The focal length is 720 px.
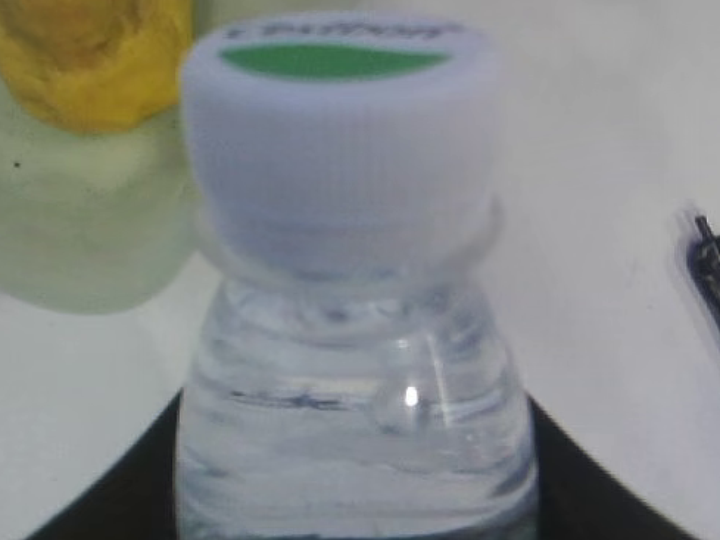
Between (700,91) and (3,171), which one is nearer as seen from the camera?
(3,171)

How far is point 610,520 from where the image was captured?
0.081 metres

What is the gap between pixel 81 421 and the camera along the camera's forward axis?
9.41 inches

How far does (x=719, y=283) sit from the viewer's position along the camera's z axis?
0.271 m

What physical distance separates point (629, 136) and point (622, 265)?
5.0cm

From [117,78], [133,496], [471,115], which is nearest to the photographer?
[133,496]

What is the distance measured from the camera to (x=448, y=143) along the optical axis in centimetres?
27.1

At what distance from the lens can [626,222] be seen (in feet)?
0.902

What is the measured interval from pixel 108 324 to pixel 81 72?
0.086 meters

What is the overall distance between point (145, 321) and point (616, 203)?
0.177 m

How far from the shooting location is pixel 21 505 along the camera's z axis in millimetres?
233

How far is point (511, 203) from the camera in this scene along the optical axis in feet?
0.885

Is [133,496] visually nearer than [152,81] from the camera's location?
Yes

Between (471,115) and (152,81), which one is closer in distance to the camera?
(152,81)

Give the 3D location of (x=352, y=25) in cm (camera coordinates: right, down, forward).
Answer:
(-0.3, -9.2, 27.0)

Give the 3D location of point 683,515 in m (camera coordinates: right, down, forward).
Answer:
(0.114, 0.087, 0.265)

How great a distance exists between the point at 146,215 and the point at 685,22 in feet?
0.722

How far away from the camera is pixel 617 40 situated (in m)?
0.283

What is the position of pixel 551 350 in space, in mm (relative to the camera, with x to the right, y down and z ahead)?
(69, 29, 265)

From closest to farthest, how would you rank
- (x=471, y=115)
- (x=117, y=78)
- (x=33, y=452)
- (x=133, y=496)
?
(x=133, y=496)
(x=117, y=78)
(x=33, y=452)
(x=471, y=115)

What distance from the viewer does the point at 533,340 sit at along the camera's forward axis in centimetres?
26.5

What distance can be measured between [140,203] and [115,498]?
0.591 ft
